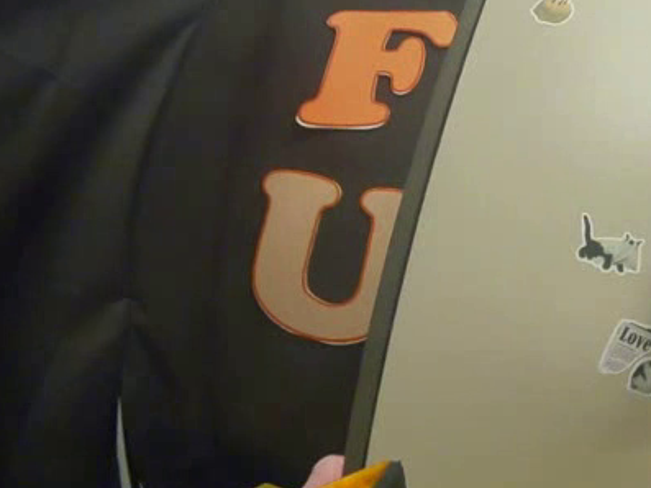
### Of the point at (400, 405) and the point at (300, 388), which sits deeper in the scene?
(A) the point at (300, 388)
(B) the point at (400, 405)
A

### Quick check: how far is the point at (568, 418) from the point at (300, 388)?
(A) 66 centimetres
(B) 233 centimetres
(C) 124 centimetres
A

### What's the camera's distance to the point at (568, 418)?
(A) 370 centimetres
(B) 168 centimetres
(C) 35 centimetres
(D) 77 centimetres
C

### How far into the scene is the point at (128, 136), counting from the camera?
(A) 96 centimetres
(B) 46 centimetres
A

